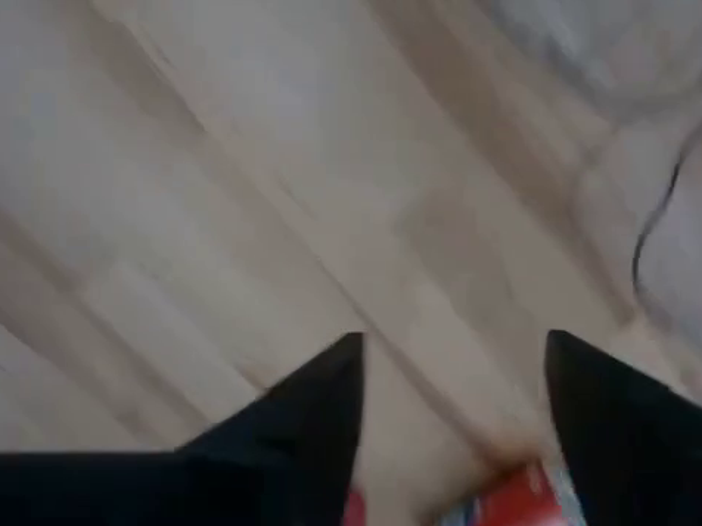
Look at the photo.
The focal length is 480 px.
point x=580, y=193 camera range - 0.276 meters
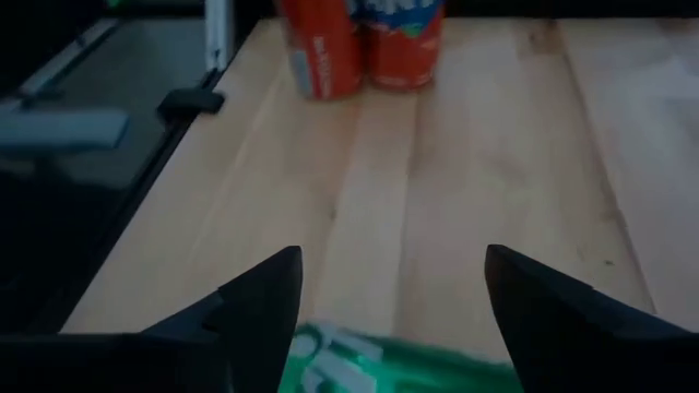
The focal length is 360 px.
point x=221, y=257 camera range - 0.236 meters
